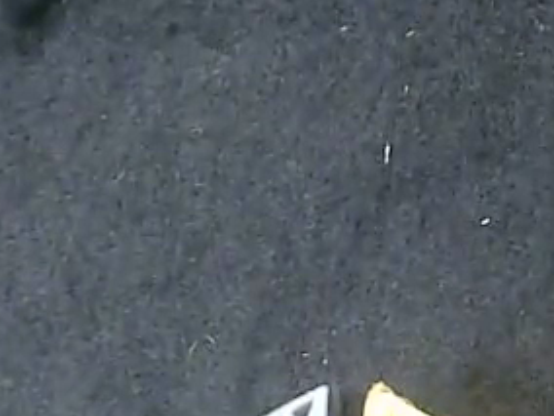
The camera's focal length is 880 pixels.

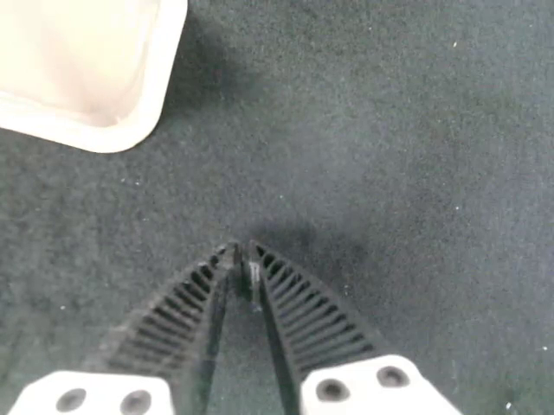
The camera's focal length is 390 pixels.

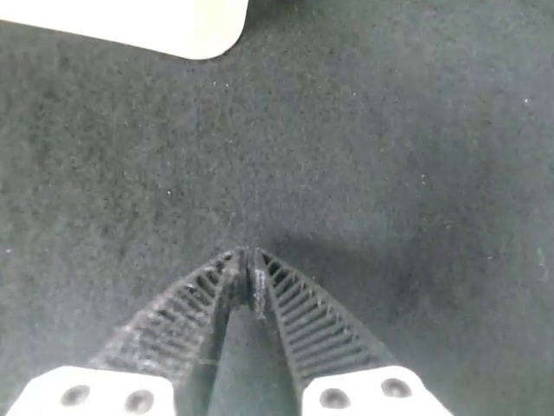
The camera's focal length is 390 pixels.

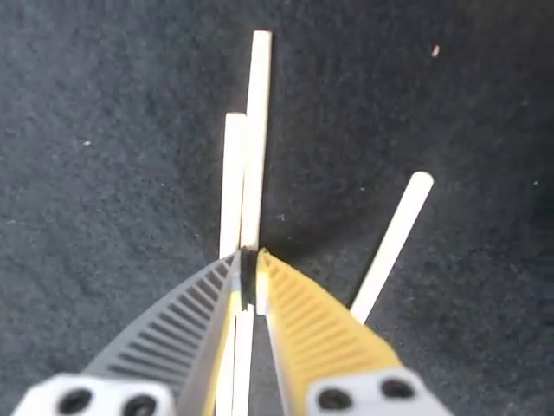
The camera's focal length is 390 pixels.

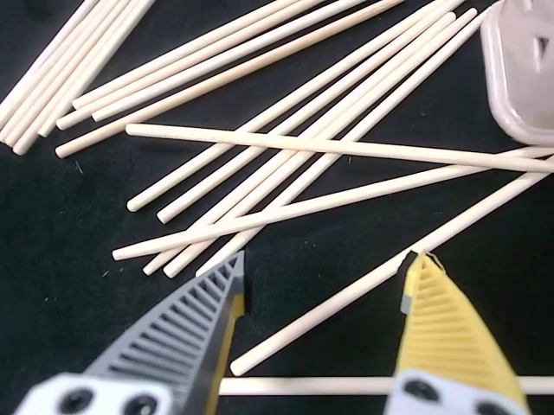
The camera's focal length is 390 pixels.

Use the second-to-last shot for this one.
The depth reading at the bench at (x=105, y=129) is 13 cm.
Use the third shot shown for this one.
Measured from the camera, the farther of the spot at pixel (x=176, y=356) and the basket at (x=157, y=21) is the basket at (x=157, y=21).
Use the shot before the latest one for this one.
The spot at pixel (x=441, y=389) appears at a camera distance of 16 cm.
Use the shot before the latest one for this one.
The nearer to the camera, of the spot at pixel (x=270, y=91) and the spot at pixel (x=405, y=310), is the spot at pixel (x=270, y=91).
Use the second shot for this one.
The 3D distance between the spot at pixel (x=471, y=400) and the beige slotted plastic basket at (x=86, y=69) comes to 19 cm.
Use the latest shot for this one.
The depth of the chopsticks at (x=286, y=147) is 18 cm.
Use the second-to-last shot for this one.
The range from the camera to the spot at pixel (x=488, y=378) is 16 cm.
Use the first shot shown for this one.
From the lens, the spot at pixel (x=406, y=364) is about 17 cm away.
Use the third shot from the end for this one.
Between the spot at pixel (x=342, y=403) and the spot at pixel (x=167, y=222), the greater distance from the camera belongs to the spot at pixel (x=167, y=222).
